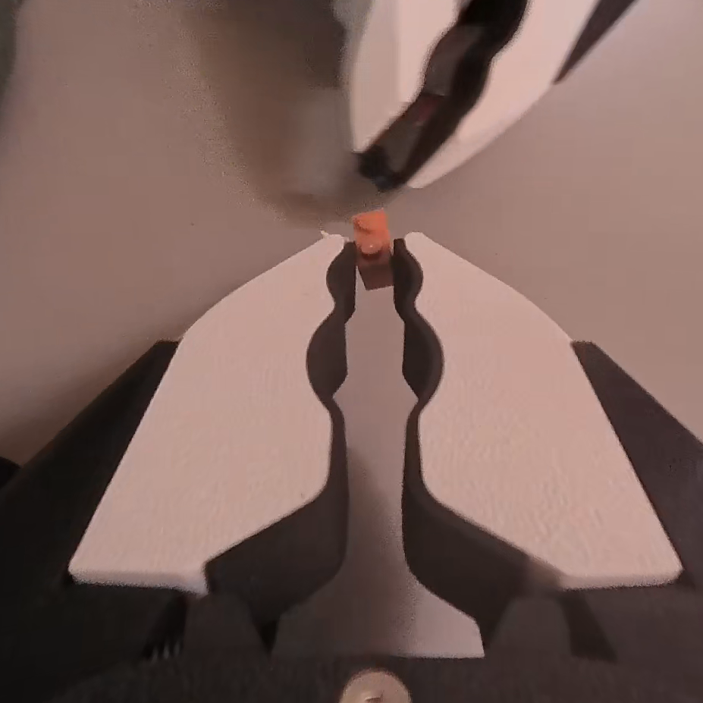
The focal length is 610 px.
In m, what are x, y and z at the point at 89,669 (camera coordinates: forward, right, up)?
(0.060, -0.024, -0.028)

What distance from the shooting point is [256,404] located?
0.282 ft

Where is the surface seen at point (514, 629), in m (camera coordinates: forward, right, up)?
(0.061, 0.016, -0.026)

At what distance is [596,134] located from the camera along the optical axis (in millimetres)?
243

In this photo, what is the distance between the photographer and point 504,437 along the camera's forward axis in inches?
3.16

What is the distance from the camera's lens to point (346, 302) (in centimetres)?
12.0

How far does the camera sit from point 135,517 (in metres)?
0.07

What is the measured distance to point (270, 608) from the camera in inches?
3.07

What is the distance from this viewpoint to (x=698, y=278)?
220 millimetres

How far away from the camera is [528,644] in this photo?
0.06 meters

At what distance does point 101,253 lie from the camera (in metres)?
0.19
